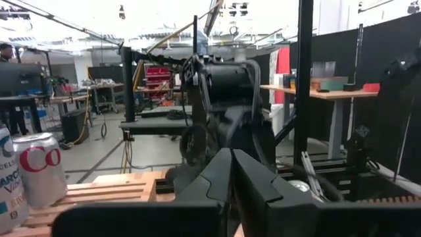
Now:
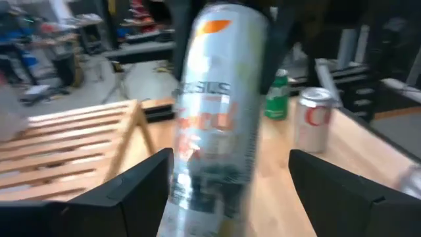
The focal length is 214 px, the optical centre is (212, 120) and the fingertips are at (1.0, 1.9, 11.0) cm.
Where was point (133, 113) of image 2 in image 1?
[150, 191]
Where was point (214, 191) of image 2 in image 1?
out of view
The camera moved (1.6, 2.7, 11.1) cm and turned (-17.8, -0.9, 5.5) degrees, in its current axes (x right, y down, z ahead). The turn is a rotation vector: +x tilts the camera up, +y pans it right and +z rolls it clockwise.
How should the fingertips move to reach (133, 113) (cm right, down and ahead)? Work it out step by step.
Match in image 1: (150, 191)
Lens distortion: small
With the camera's turn undone = (150, 191) rotated by (17.8, 0.9, -5.5) degrees = (160, 127)
Disparity in x = 160 − 133 = 27 px
Pixels from centre = 160 − 212 = -52 px
Depth = (focal length × move right − pixels from centre × move ahead) / disparity = (214 × 1.6 − (-52) × 11.1) / 27 = (342.4 − (-577.2)) / 27 = 919.6 / 27 = 34.1 cm
Right of the camera = (x − centre x) × depth / focal length = (133 − 212) × 34.1 / 214 = -12.6 cm
Down from the camera = (y − centre y) × depth / focal length = (113 − 120) × 34.1 / 214 = -1.1 cm
From the fingertips = (right, down, depth) − fingertips = (-12.6, -1.1, 34.1) − (1.0, 1.9, 11.0) = (-13.6, -3.0, 23.1) cm
Between the fingers? no
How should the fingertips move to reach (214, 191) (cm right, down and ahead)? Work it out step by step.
Match in image 1: out of view, so can't triangulate
Depth ≈ 11.6 cm
Right of the camera = (x − centre x) × depth / focal length = (214 − 212) × 11.6 / 214 = 0.1 cm
Down from the camera = (y − centre y) × depth / focal length = (191 − 120) × 11.6 / 214 = 3.8 cm
From the fingertips = (right, down, depth) − fingertips = (0.1, 3.8, 11.6) − (1.0, 1.9, 11.0) = (-0.9, 1.9, 0.6) cm
Between the fingers? no
